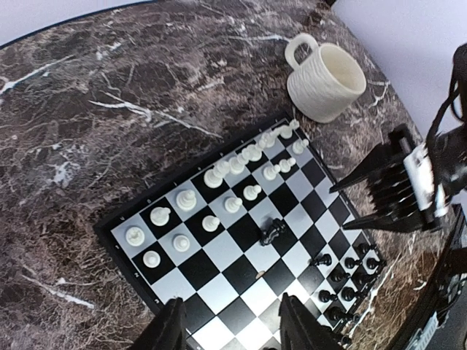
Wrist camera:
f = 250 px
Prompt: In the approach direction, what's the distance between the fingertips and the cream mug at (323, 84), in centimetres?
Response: I'd say 26.6 centimetres.

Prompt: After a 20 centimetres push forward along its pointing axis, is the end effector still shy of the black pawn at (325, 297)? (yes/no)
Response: No

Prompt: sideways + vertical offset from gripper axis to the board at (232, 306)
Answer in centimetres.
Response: The alignment correction needed for the board at (232, 306) in the gripper's frame is 0.2 centimetres to the right and 12.8 centimetres down.

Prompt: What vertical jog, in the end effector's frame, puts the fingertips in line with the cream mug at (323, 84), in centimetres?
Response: In the gripper's own frame, the vertical correction needed to align with the cream mug at (323, 84) is 7.6 centimetres up.

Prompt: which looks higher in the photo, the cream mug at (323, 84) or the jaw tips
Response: The cream mug at (323, 84) is higher in the photo.

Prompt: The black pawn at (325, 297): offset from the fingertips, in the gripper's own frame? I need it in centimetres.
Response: The TCP reaches the black pawn at (325, 297) after a tool-frame translation of 11.4 centimetres to the right, 15.0 centimetres down and 11.7 centimetres forward.

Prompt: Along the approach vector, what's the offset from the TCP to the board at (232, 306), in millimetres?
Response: The board at (232, 306): 95 millimetres.

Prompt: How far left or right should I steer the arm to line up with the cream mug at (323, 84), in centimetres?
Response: 12.5 centimetres to the right.

